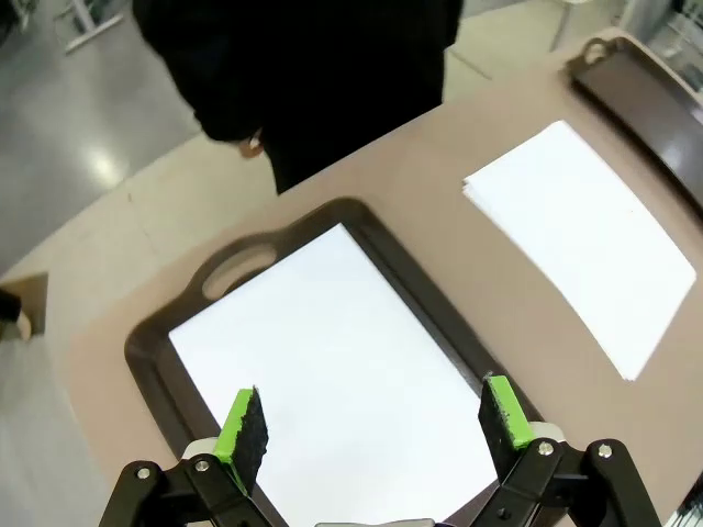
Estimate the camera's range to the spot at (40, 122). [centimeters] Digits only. 168.1
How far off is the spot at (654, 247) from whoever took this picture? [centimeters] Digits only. 41.4
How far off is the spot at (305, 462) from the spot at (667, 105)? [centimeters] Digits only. 81.0
